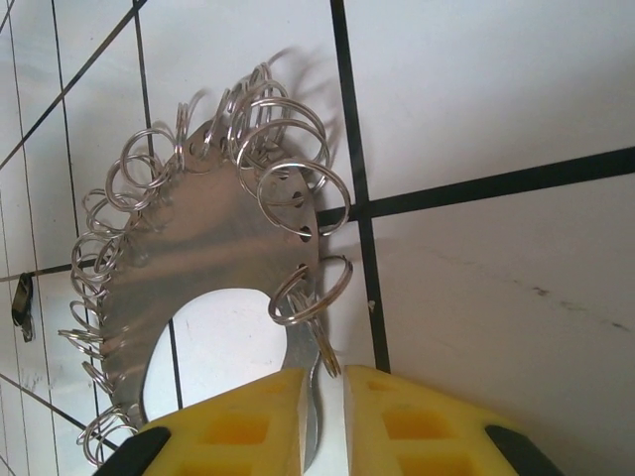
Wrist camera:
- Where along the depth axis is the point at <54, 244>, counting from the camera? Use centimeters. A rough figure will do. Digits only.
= 26
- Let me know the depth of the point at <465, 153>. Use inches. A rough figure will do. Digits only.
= 3
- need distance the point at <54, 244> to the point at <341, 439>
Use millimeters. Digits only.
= 244
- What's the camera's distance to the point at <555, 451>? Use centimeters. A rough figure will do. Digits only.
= 7
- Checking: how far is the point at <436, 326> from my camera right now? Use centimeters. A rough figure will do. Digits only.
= 8
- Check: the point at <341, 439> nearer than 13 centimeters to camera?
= yes
